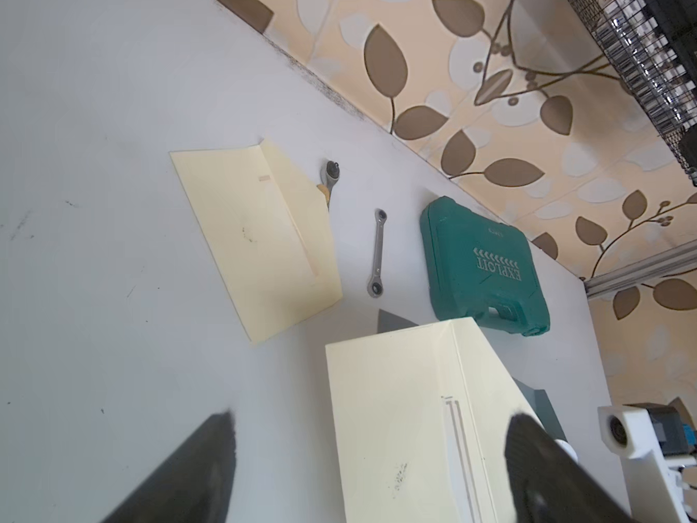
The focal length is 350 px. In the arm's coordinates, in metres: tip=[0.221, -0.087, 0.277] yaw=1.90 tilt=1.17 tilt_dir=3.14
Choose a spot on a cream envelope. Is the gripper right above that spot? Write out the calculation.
Cream envelope: at (260, 212)
Spot straight below the gripper: (166, 465)
Gap right in the picture ≈ 0.031 m
Gap up in the picture ≈ 0.246 m
Picture right, in the arm's axes = (cos(yaw), sin(yaw)) = (cos(1.90), sin(1.90)) = (-0.323, 0.946)
Picture up, in the arm's axes = (-sin(yaw), cos(yaw)) = (-0.946, -0.323)
Move = gap right × picture right + gap up × picture up = 0.031 × (-0.323, 0.946) + 0.246 × (-0.946, -0.323) = (-0.243, -0.050) m
Goal = tip + move = (0.221, -0.087) + (-0.243, -0.050) = (-0.022, -0.137) m
Length of the move = √((-0.243)² + (-0.050)²) = 0.248 m
Lined up (within 0.02 m)? 0.248 ≥ 0.02, so no
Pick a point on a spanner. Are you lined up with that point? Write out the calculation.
Spanner: at (374, 287)
Spot straight below the gripper: (166, 465)
Gap right in the picture ≈ 0.201 m
Gap up in the picture ≈ 0.198 m
Picture right, in the arm's axes = (cos(yaw), sin(yaw)) = (cos(1.90), sin(1.90)) = (-0.323, 0.946)
Picture up, in the arm's axes = (-sin(yaw), cos(yaw)) = (-0.946, -0.323)
Move = gap right × picture right + gap up × picture up = 0.201 × (-0.323, 0.946) + 0.198 × (-0.946, -0.323) = (-0.252, 0.126) m
Goal = tip + move = (0.221, -0.087) + (-0.252, 0.126) = (-0.031, 0.039) m
Length of the move = √((-0.252)² + 0.126²) = 0.282 m
Lined up (within 0.02 m)? 0.282 ≥ 0.02, so no
